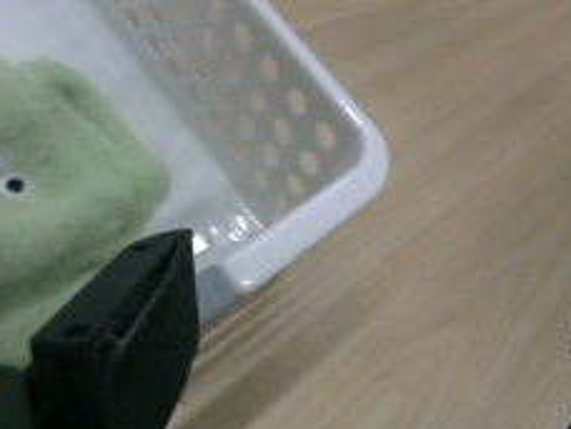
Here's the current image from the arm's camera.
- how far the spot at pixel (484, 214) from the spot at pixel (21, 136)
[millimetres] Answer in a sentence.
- As the crow flies, the spot at pixel (484, 214) to the spot at pixel (21, 136) is 207 mm.
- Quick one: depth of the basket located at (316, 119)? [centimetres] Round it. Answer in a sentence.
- Relative to the camera, the basket located at (316, 119) sits at a depth of 18 cm.
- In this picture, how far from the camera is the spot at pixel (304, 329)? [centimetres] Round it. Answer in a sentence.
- The spot at pixel (304, 329) sits 22 cm from the camera.
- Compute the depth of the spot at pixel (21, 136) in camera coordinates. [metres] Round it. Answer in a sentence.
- Seen from the camera, the spot at pixel (21, 136) lies at a depth of 0.17 m.
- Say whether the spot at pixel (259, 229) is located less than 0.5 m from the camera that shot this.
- yes
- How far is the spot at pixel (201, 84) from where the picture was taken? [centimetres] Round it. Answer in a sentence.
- In this image, the depth of the spot at pixel (201, 84) is roughly 22 cm.
